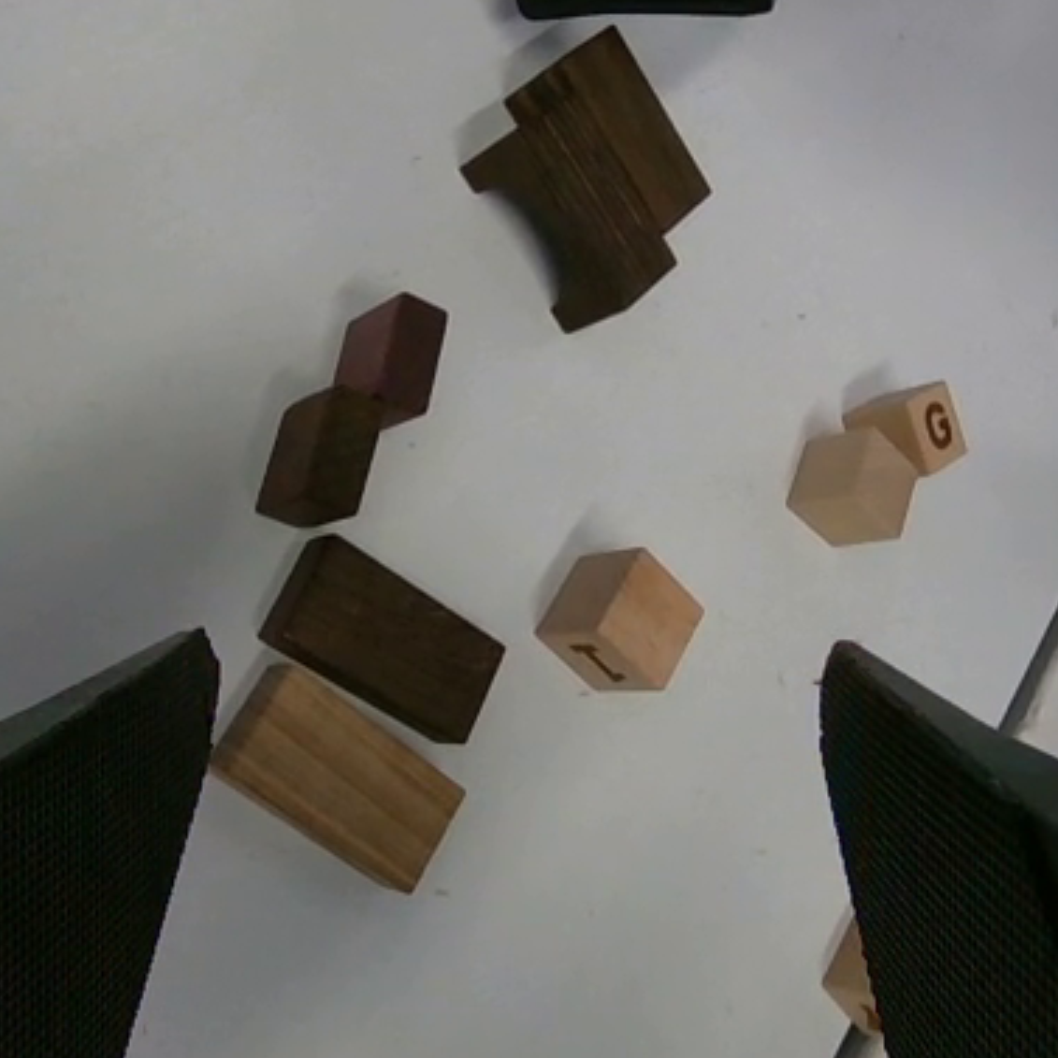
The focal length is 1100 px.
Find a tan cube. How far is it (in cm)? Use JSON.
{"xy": [618, 624], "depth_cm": 30.2}
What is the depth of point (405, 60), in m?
0.316
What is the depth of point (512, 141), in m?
0.308
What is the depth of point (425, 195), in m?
0.315
